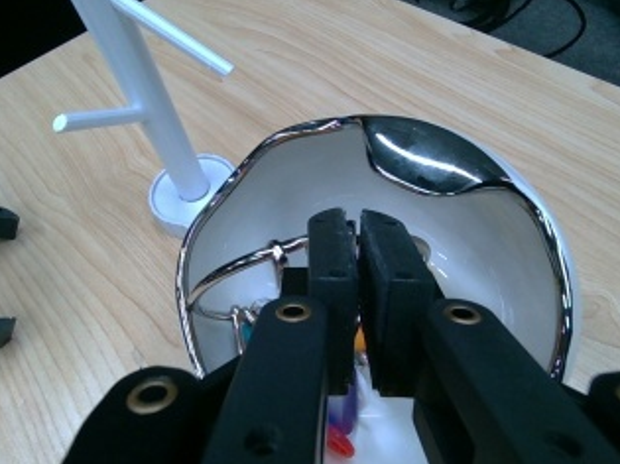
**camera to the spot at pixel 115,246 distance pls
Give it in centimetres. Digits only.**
27.3

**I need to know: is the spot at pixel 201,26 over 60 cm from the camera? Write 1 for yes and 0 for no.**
0

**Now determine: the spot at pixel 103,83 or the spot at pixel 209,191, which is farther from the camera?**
spot at pixel 103,83

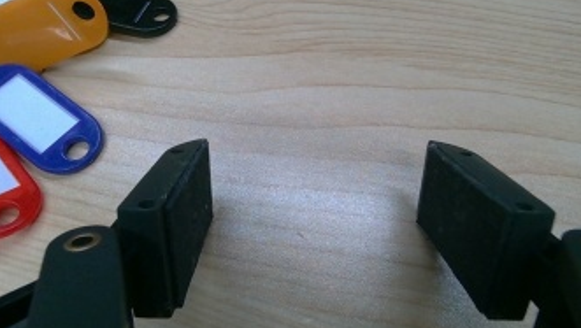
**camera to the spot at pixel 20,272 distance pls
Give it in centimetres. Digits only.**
9.9

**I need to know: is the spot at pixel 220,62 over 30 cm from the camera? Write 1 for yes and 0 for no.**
0

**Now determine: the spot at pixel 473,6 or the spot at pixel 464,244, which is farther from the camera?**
spot at pixel 473,6

